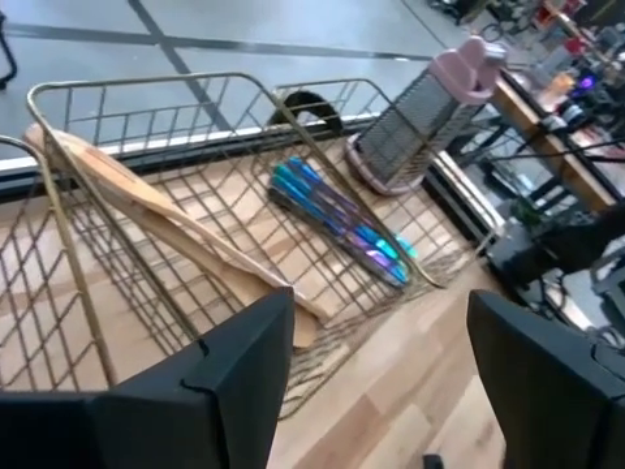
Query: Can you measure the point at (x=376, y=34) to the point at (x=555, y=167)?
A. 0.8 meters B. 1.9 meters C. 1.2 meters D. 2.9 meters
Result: D.
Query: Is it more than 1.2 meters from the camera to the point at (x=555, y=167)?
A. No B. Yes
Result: B.
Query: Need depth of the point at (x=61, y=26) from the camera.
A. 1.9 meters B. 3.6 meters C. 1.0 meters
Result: A.
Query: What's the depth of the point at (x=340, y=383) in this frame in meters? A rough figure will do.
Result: 0.4 meters
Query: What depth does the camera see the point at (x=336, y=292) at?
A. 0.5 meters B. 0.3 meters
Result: A.
